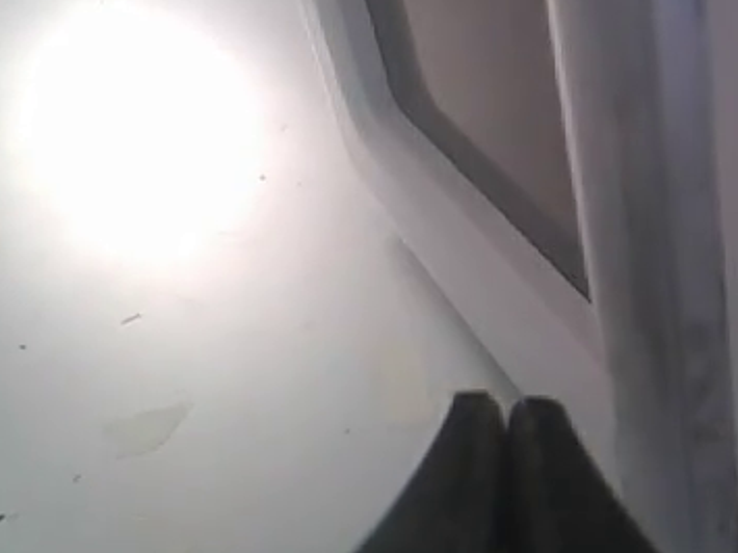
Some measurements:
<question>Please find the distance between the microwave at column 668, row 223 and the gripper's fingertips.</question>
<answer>About 37 mm from the microwave at column 668, row 223.</answer>
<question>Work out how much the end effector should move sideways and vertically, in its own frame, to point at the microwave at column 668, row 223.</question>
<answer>It's 21 mm to the right and 25 mm up.</answer>
